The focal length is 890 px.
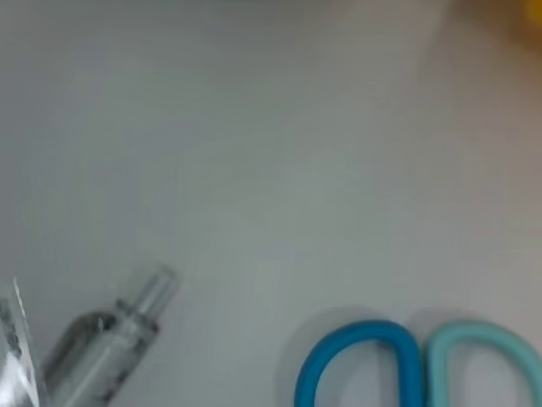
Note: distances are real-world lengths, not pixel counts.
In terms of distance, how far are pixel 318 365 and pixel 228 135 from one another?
5.6 cm

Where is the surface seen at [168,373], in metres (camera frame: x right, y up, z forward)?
(-0.022, -0.037, 0.192)

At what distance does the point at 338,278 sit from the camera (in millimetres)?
196

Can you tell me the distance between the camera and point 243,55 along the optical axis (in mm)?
208

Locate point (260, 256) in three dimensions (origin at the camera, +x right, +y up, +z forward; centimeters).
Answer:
(-0.2, -1.2, 19.7)

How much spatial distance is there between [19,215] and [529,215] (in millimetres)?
113

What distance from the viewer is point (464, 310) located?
0.195 meters

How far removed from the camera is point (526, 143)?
0.203 meters

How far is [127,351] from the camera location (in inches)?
7.46

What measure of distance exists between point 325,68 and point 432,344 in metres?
0.067

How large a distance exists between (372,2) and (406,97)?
0.024 meters

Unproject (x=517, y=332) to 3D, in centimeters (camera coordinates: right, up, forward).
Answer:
(5.3, -2.8, 19.4)

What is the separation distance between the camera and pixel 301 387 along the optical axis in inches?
7.37

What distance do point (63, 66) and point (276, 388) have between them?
89 millimetres

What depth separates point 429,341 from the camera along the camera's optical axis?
0.630 feet

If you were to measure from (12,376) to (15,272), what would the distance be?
2.4 cm

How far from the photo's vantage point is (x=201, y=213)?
0.199 m

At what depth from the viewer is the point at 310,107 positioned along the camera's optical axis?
0.672 feet
